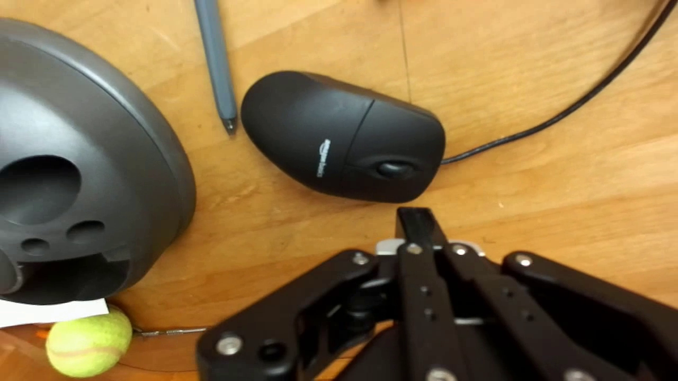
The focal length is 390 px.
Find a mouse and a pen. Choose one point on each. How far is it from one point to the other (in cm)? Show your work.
Mouse: at (339, 139), depth ≈ 18.2 cm
Pen: at (215, 69), depth ≈ 19.3 cm
Gap across the image ≈ 7.2 cm
Depth gap = 19.3 − 18.2 = 1.1 cm
Straight-line distance = √(gap across the image² + depth gap²) = √(7.2² + 1.1²) = 7.3 cm
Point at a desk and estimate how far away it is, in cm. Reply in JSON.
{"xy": [556, 221], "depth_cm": 22.5}
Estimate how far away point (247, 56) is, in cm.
19.5
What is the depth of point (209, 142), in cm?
23.3
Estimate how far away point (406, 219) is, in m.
0.154
